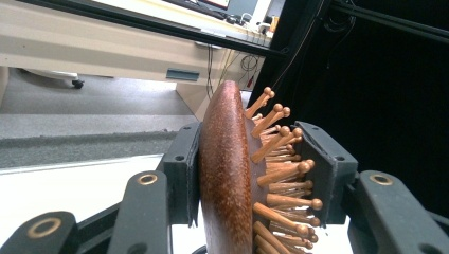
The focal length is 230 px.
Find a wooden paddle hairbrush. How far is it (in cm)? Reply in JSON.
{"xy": [261, 220], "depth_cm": 8.4}
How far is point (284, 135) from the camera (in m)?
0.094
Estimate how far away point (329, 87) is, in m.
1.338
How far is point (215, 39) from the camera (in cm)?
101.5
